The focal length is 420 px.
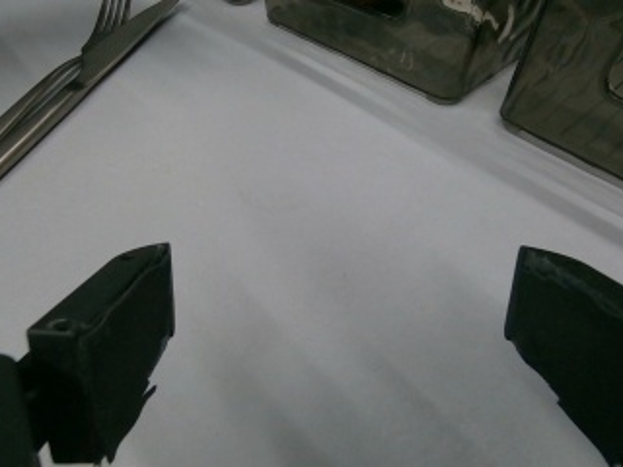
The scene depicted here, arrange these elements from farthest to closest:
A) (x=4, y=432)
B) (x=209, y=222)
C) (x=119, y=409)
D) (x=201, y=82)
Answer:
1. (x=201, y=82)
2. (x=209, y=222)
3. (x=119, y=409)
4. (x=4, y=432)

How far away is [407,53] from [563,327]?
6.77 inches

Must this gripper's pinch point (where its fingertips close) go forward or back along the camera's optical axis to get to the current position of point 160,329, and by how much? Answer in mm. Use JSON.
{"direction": "back", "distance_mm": 29}

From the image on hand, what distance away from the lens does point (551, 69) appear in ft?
0.567

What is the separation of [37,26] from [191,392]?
0.995ft

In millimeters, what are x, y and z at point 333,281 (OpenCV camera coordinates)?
(8, 17, 151)

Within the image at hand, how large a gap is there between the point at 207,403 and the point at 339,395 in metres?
0.039

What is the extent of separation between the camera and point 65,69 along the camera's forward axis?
24.2cm

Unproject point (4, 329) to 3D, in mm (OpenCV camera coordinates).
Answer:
(-106, 33, 142)

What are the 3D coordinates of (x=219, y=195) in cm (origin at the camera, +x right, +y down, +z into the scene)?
(-4.0, -1.6, 18.0)

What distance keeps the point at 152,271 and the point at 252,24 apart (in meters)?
0.249

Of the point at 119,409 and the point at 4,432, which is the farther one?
the point at 119,409

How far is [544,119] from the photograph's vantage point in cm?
18.6

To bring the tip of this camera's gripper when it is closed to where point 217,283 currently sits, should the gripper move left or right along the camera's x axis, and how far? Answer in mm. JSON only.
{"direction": "left", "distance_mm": 39}

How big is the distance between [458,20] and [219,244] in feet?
0.467

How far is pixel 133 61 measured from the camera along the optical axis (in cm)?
25.6

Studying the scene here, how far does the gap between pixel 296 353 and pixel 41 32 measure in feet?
0.982

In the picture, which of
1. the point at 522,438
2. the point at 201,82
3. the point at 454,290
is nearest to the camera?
the point at 522,438

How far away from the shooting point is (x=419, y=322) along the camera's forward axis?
0.140 meters

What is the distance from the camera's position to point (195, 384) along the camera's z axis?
5.05 inches

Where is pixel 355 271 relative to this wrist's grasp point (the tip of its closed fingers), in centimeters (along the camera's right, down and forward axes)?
(1.1, 0.7, 4.1)

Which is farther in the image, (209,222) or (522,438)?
(209,222)

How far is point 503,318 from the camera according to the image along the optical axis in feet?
0.460

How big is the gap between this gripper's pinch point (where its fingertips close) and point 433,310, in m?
0.050

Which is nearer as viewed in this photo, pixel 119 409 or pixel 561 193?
pixel 119 409

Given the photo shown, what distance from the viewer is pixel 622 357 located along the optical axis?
6.7 centimetres

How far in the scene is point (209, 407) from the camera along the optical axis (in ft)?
0.405
